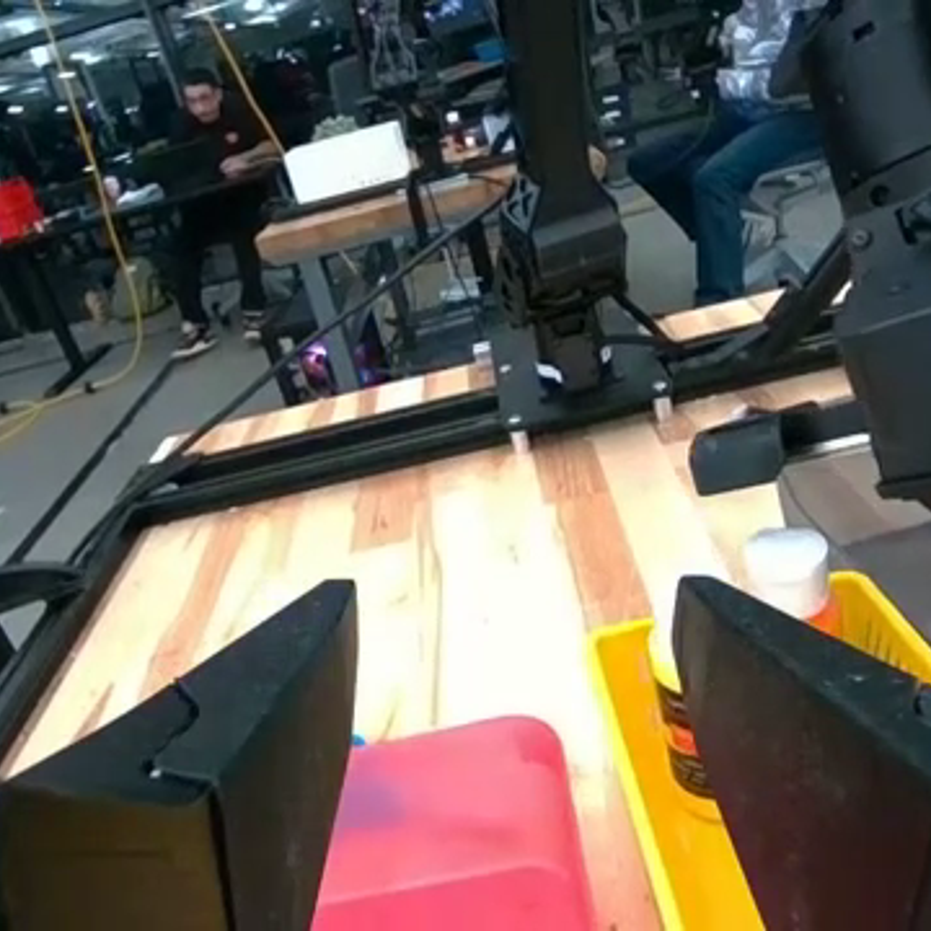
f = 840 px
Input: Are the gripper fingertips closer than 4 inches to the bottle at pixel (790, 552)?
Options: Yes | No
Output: No
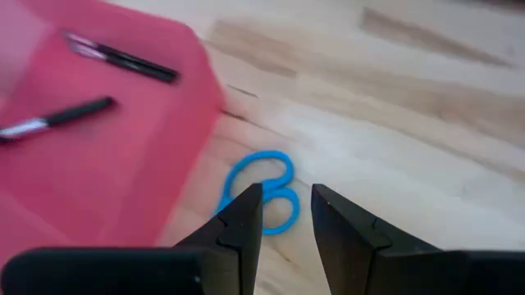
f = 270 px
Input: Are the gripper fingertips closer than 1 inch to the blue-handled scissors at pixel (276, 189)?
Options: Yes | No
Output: No
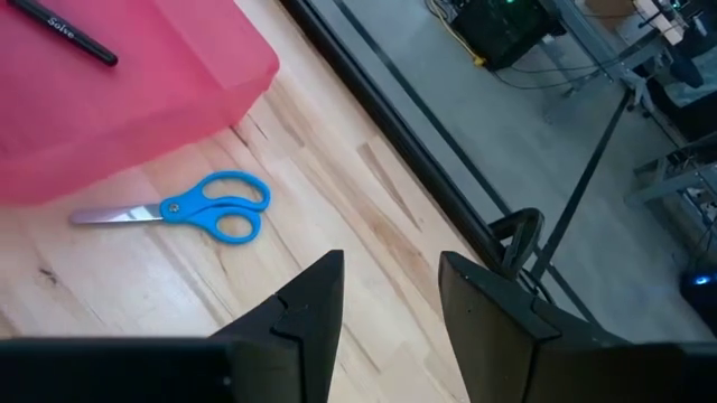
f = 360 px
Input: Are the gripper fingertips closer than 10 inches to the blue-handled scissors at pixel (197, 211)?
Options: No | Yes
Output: Yes
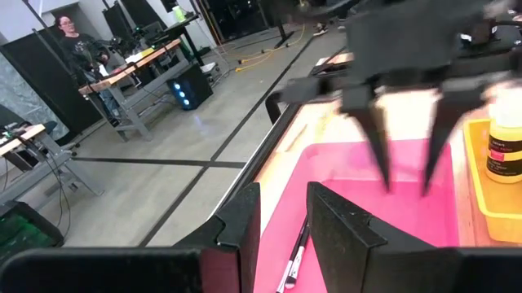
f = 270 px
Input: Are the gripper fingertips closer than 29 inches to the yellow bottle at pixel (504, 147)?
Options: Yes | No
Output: Yes
